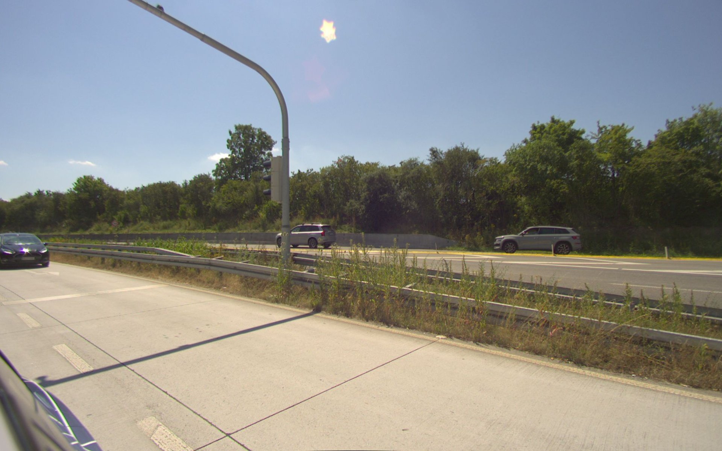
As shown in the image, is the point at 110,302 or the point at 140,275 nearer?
the point at 110,302

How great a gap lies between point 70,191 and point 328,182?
173 feet

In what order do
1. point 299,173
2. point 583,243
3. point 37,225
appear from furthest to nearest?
1. point 37,225
2. point 299,173
3. point 583,243

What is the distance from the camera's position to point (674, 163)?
27.8 m

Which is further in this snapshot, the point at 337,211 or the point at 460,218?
the point at 337,211

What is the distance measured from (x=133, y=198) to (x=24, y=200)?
3359 centimetres

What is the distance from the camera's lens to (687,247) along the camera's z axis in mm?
23730

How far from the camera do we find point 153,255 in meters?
14.4

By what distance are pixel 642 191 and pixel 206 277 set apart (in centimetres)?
2964

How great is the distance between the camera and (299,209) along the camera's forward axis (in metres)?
37.0

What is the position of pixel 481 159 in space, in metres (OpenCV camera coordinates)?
(10.71, -5.37, 31.78)

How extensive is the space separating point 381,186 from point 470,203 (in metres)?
7.37

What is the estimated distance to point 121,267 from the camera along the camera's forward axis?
15766mm

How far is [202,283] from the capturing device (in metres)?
10.4

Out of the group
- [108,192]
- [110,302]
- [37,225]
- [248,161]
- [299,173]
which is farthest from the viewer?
[37,225]

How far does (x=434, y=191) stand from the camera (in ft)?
103

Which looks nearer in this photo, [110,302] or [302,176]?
[110,302]

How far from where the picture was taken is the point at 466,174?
30881 millimetres

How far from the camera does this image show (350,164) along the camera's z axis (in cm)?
3308

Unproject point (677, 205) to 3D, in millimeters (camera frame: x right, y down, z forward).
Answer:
(22687, -1325, 26455)

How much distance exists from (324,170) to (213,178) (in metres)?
19.1

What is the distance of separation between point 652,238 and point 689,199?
13.8 feet

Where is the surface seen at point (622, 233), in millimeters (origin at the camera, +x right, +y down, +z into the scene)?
(18751, 643, 26318)
